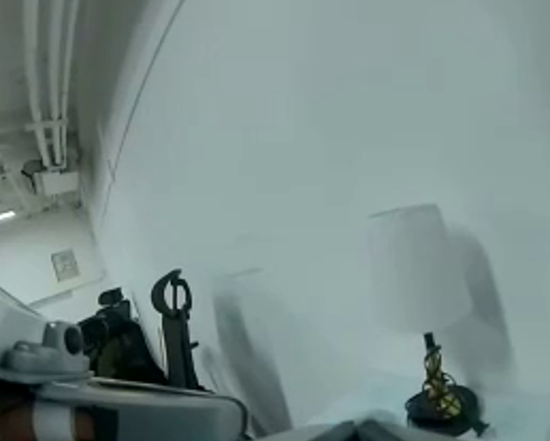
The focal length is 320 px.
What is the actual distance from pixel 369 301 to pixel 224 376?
4.182 feet

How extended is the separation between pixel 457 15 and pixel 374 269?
0.437 metres

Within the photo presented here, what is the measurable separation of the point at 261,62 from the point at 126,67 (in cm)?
158.4

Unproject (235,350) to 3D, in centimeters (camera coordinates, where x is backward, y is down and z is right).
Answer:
(-143.2, 58.9, -19.8)

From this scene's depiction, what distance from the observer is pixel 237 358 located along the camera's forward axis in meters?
1.435

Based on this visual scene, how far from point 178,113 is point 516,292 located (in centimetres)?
140.6

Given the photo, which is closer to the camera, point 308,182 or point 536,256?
point 536,256

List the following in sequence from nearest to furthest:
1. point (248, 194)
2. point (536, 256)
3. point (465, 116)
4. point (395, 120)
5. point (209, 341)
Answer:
point (536, 256)
point (465, 116)
point (395, 120)
point (248, 194)
point (209, 341)

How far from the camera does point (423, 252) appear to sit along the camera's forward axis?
0.398 m

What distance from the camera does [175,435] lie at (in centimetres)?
14.1

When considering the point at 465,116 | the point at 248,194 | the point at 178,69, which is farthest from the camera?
the point at 178,69

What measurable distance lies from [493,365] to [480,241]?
241 mm

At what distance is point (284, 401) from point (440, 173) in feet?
3.505

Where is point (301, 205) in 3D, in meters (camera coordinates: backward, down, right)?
(-0.833, -0.039, 0.067)

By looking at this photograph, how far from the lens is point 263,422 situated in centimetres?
141.7

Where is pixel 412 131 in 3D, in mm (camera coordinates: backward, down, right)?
(-537, -167, 239)

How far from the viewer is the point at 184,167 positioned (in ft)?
4.729

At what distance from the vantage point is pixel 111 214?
3.293 m

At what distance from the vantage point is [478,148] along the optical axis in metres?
0.442

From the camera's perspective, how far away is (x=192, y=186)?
140.1 cm

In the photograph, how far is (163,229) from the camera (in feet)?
6.213

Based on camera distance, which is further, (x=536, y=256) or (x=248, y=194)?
(x=248, y=194)

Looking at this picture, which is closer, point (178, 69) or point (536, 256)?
point (536, 256)
